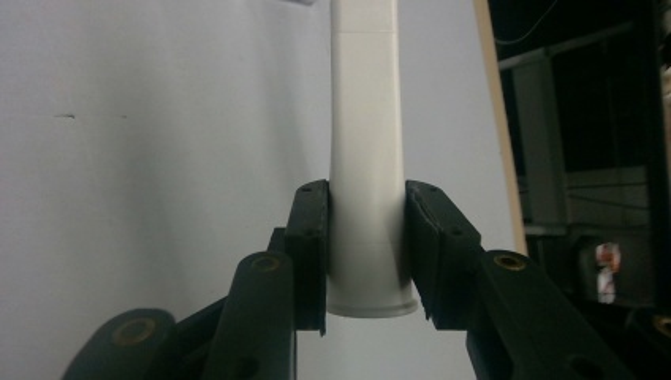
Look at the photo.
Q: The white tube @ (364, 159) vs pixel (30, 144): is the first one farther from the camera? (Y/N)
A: N
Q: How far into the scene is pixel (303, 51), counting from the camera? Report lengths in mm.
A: 207 millimetres from the camera.
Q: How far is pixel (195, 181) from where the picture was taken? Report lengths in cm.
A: Estimated at 16 centimetres.
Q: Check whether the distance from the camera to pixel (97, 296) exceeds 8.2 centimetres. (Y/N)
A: Y
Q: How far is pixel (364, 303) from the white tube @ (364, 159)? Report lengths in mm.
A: Approximately 34 millimetres.
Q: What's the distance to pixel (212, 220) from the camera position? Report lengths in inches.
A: The camera is 6 inches from pixel (212, 220).
